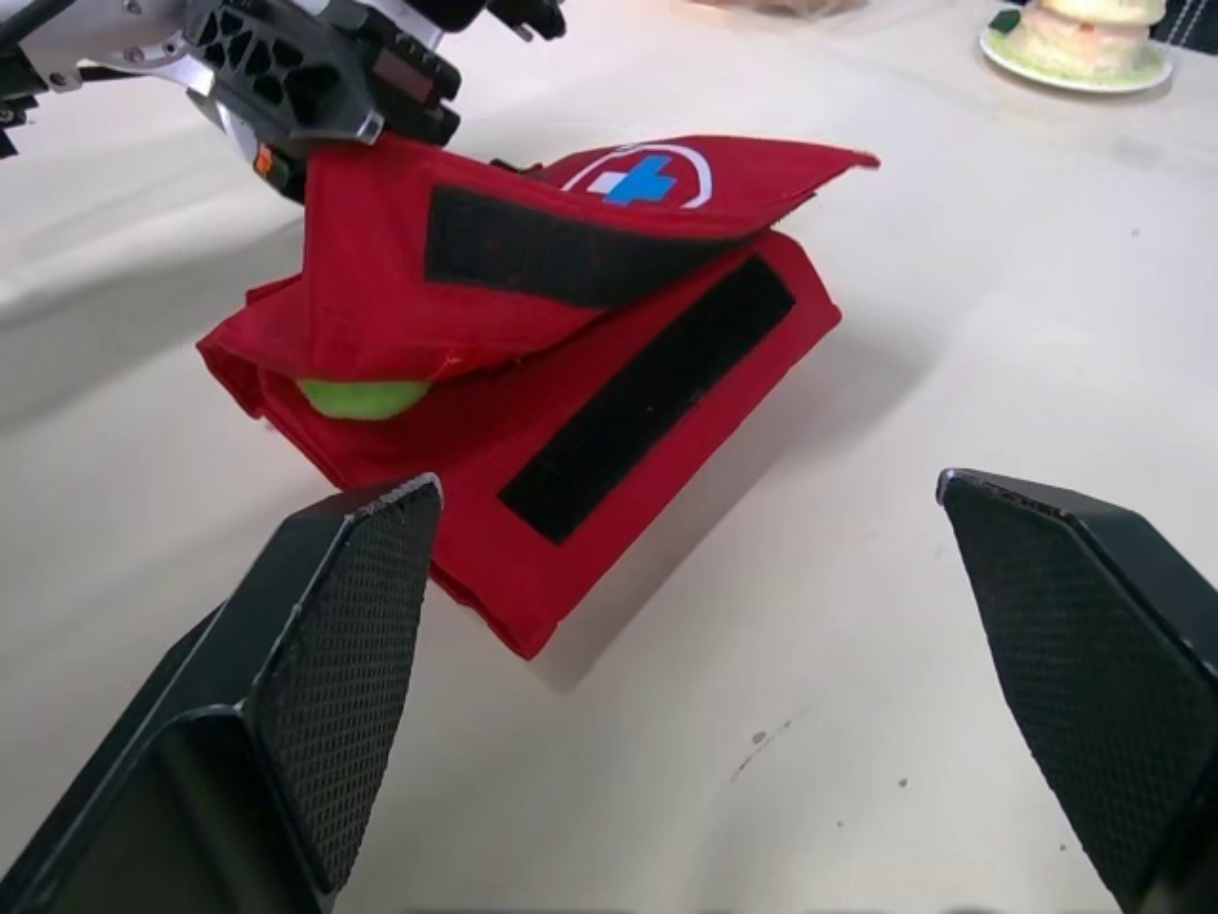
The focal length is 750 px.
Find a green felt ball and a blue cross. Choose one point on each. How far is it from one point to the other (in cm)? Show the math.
Green felt ball: pixel (383, 400), depth ≈ 21.8 cm
Blue cross: pixel (644, 185), depth ≈ 24.5 cm
Difference in the image plane ≈ 10.7 cm
Depth difference = 24.5 - 21.8 = 2.7 cm
Distance = √(difference in the image plane² + depth difference²) = √(10.7² + 2.7²) = 11.0 cm
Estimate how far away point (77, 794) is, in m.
0.052
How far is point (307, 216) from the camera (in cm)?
18.0
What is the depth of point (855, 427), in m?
0.274
